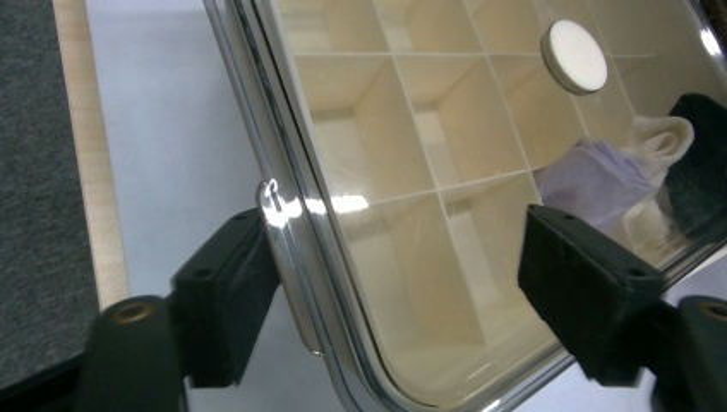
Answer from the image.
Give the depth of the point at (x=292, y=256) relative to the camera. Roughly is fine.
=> About 3 inches from the camera.
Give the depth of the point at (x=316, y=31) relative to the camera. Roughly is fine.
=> About 8 inches from the camera.
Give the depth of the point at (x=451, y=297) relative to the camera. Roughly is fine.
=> About 6 inches from the camera.
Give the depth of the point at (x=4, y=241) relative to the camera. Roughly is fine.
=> About 26 inches from the camera.
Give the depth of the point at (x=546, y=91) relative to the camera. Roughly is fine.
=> About 9 inches from the camera.
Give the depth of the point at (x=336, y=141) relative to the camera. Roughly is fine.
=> About 8 inches from the camera.
